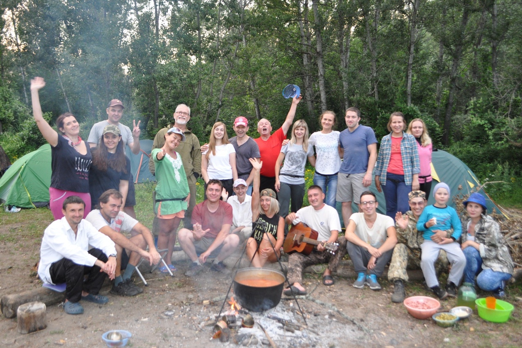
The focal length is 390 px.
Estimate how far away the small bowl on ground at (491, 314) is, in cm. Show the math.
Edges: (476, 306), (514, 309)
Physical size ≈ 35.9 cm
Size in the image = √((514 − 476)² + (309 − 306)²) = 38 px
Distance = focal length × physical size ÷ size in the image = 390 × 35.9 ÷ 38 = 368.4 cm
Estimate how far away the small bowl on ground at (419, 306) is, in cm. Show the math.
Edges: (404, 305), (440, 305)
Physical size ≈ 36.1 cm
Size in the image = 440 − 404 = 36 px
Distance = focal length × physical size ÷ size in the image = 390 × 36.1 ÷ 36 = 391.1 cm
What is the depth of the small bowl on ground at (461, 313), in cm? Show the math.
Edges: (449, 312), (472, 312)
Physical size ≈ 22.4 cm
Size in the image = 472 − 449 = 23 px
Distance = focal length × physical size ÷ size in the image = 390 × 22.4 ÷ 23 = 379.8 cm
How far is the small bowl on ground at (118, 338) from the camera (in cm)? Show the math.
Edges: (101, 336), (131, 336)
Physical size ≈ 24.2 cm
Size in the image = 131 − 101 = 30 px
Distance = focal length × physical size ÷ size in the image = 390 × 24.2 ÷ 30 = 314.6 cm
